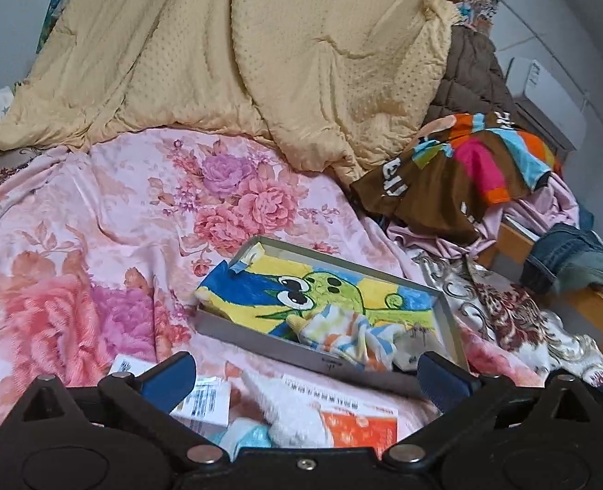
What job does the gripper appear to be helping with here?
It seems to be sorting or tidying cloths and small items on a bed.
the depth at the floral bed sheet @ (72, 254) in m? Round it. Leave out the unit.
0.30
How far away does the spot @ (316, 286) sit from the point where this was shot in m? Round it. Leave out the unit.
0.54
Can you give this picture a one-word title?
Tidying
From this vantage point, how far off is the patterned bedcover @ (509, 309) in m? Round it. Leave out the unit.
0.49
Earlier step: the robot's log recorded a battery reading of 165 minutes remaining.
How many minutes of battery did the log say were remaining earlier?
The log said 165 minutes were remaining.
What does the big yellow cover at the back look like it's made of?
It looks like soft, padded fabric.
